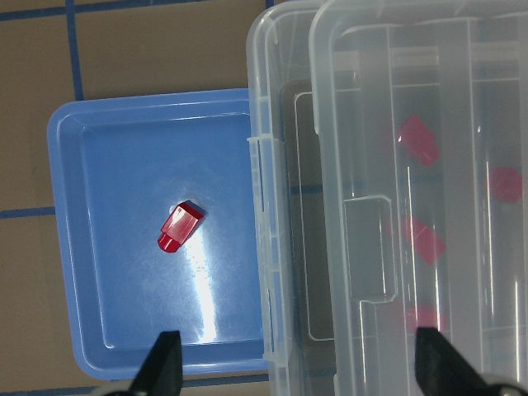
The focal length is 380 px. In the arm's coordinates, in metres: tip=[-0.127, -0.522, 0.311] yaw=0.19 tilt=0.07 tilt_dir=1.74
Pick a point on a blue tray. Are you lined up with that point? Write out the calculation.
Blue tray: at (130, 157)
Where the gripper would land: (283, 263)
Offset right in the picture ≈ -0.178 m
Offset up in the picture ≈ 0.099 m
Picture right, in the arm's axes = (cos(yaw), sin(yaw)) = (cos(0.19), sin(0.19)) = (0.982, 0.189)
Picture up, in the arm's axes = (-sin(yaw), cos(yaw)) = (-0.189, 0.982)
Move = offset right · picture right + offset up · picture up = -0.178 · (0.982, 0.189) + 0.099 · (-0.189, 0.982) = (-0.194, 0.064) m
Target = tip + move = (-0.127, -0.522) + (-0.194, 0.064) = (-0.321, -0.458) m
Distance to move = √((-0.194)² + 0.064²) = 0.204 m
Lined up (within 0.02 m)? 0.204 ≥ 0.02, so no
